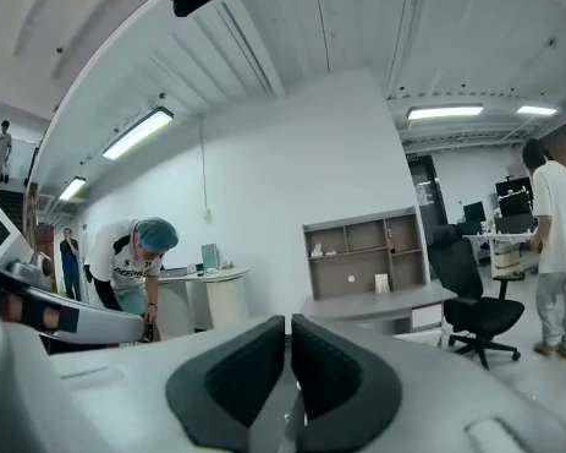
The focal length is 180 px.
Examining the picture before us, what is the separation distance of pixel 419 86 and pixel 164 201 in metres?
3.655

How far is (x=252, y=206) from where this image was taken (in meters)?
1.707

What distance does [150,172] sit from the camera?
7.095ft

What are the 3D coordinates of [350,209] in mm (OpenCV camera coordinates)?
(555, -136, 1467)

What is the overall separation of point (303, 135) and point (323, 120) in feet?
0.773

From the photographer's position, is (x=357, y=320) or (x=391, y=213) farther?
(x=391, y=213)

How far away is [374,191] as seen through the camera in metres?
1.418

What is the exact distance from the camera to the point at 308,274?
60.47 inches

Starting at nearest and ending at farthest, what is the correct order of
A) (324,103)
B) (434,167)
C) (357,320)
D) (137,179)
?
(357,320) → (324,103) → (137,179) → (434,167)

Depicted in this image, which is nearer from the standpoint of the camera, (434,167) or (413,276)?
(413,276)

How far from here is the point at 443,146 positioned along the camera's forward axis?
3103 millimetres

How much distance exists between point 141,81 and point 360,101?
2.163 metres

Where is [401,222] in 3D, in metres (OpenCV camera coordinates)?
(0.952, -0.033, 1.332)

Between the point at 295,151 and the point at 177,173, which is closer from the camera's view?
the point at 295,151

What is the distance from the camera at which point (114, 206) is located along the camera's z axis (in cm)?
240.1

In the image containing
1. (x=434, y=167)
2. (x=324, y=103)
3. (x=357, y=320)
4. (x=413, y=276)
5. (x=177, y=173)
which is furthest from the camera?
(x=434, y=167)

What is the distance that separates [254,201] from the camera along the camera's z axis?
1703 mm

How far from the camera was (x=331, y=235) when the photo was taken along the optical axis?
1.485 meters

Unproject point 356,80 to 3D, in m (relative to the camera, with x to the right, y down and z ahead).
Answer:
(0.740, -1.482, 1.504)

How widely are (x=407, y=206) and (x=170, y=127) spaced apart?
9.520 feet

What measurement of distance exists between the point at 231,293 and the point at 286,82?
2.124 m

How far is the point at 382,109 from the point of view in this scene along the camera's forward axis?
142.4 centimetres

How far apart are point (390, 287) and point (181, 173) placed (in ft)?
7.908
